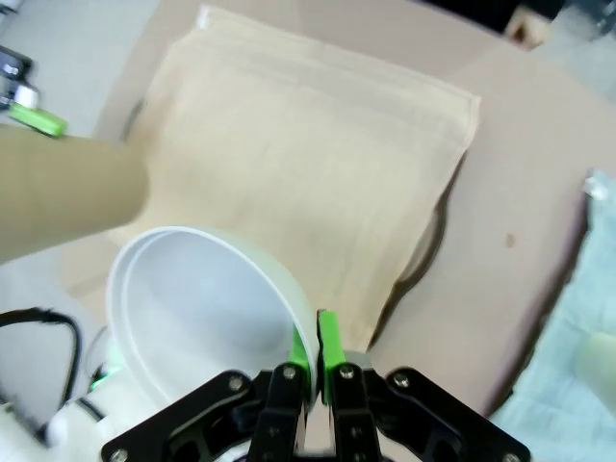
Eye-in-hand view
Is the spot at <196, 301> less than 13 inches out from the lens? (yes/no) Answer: yes
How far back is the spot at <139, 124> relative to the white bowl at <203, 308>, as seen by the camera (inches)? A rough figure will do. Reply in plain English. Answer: The depth offset of the spot at <139, 124> relative to the white bowl at <203, 308> is 10 inches.
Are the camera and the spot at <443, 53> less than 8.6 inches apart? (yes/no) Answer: no
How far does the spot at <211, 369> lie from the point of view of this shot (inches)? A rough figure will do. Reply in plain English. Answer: The camera is separated from the spot at <211, 369> by 7 inches.
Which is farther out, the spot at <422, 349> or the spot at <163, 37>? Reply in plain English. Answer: When the spot at <422, 349> and the spot at <163, 37> are compared by camera distance, the farther is the spot at <163, 37>.
